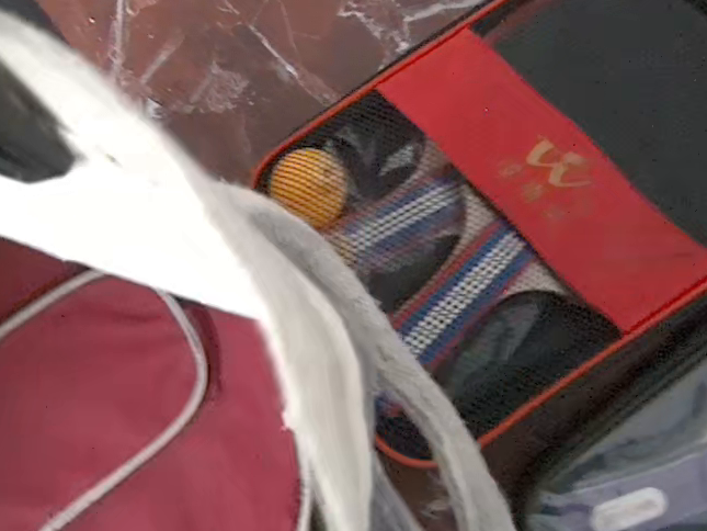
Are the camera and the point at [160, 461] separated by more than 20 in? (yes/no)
No
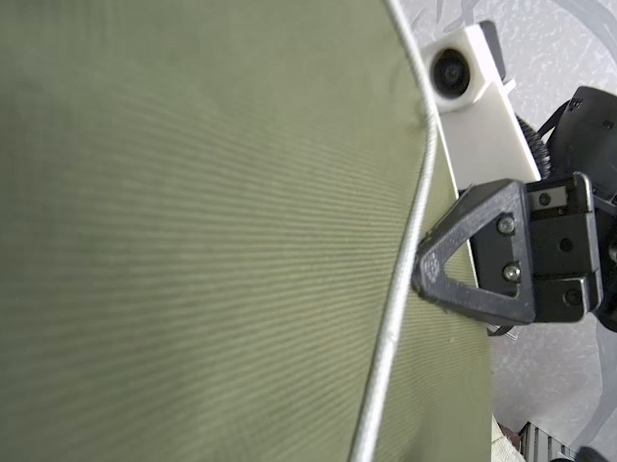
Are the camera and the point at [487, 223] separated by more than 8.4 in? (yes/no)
No
